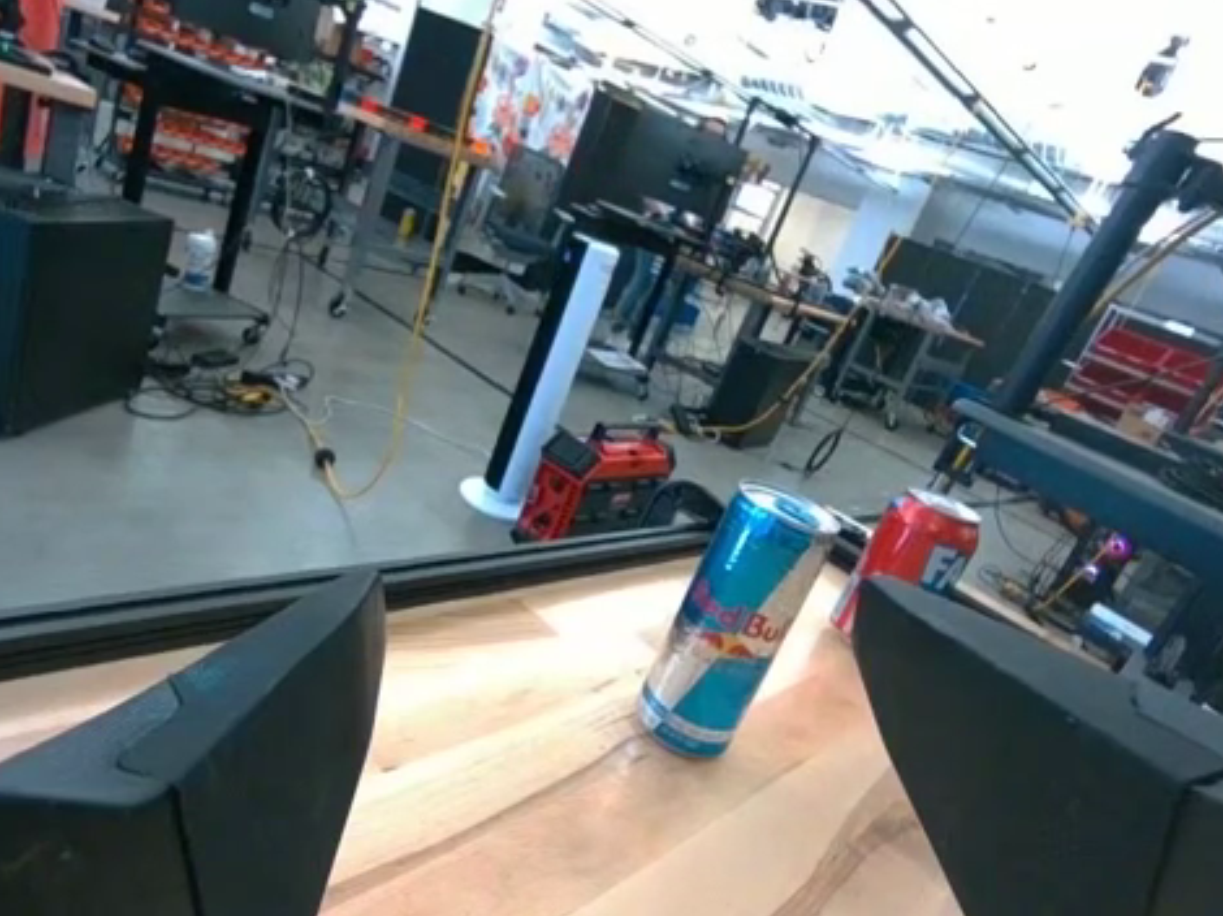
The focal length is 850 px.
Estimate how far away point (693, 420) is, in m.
4.49
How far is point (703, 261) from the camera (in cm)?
434.7
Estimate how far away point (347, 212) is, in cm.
365.5
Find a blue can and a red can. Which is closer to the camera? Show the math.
Blue can: pixel (766, 555), depth: about 38.3 cm
Red can: pixel (922, 545), depth: about 57.5 cm
Compare the depths: 38.3 < 57.5
Closer: blue can
